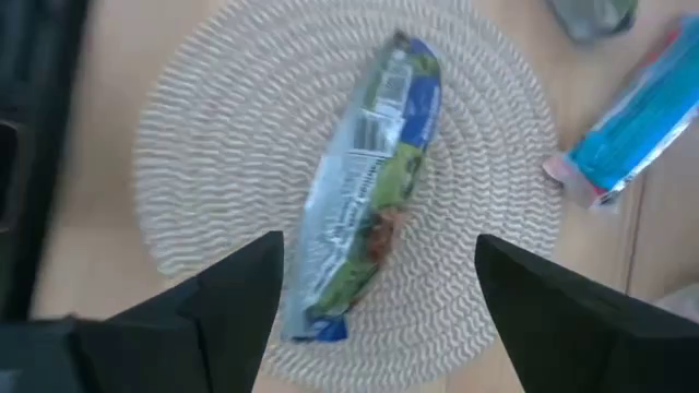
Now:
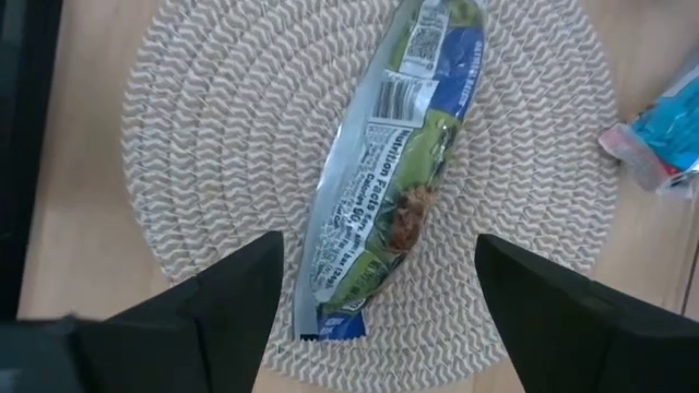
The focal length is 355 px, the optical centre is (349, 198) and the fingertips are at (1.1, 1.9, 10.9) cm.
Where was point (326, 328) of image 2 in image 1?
[314, 330]
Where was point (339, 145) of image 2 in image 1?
[322, 173]
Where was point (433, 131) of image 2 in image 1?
[401, 161]
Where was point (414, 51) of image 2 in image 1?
[384, 94]
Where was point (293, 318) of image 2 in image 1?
[285, 322]
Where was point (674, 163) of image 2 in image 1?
[601, 184]
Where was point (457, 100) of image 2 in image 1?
[421, 135]
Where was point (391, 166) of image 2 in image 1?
[367, 190]
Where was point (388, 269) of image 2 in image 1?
[365, 277]
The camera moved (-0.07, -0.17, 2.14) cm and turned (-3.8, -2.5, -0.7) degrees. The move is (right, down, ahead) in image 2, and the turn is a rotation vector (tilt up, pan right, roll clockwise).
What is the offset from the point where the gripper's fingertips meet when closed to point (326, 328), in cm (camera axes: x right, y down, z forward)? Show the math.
In image 1: (314, 330)
Lens distortion: small
Without the rotation = (314, 330) rotated by (3.8, 2.5, 0.7) degrees = (329, 303)
Disparity in y = 303 - 328 = -25 px
Pixels from centre = 303 - 198 = 105 px
Depth = (focal length × move down - pixels from centre × move ahead) / disparity = (355 × (-0.17) - 105 × 2.14) / (-25) = (-60.35 - 224.7) / (-25) = -285.05 / (-25) = 11.4 cm
Right of the camera = (x - centre x) × depth / focal length = (326 - 349) × 11.4 / 355 = -0.7 cm
Down from the camera = (y - centre y) × depth / focal length = (328 - 198) × 11.4 / 355 = 4.2 cm
Offset = (right, down, depth) - fingertips = (-0.7, 4.2, 11.4) - (1.1, 1.9, 10.9) = (-1.8, 2.3, 0.5) cm
Between the fingers? no
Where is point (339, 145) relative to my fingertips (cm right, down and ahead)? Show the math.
In image 1: (322, 173)
Lens distortion: small
Without the rotation = (322, 173) rotated by (3.8, 2.5, 0.7) degrees = (338, 149)
Disparity in y = 149 - 145 = 4 px, too small to triangulate
Estimated depth ≈ 12.8 cm
Right of the camera = (x - centre x) × depth / focal length = (339 - 349) × 12.8 / 355 = -0.4 cm
Down from the camera = (y - centre y) × depth / focal length = (145 - 198) × 12.8 / 355 = -1.9 cm
Offset = (right, down, depth) - fingertips = (-0.4, -1.9, 12.8) - (1.1, 1.9, 10.9) = (-1.5, -3.8, 1.9) cm
Between the fingers? no
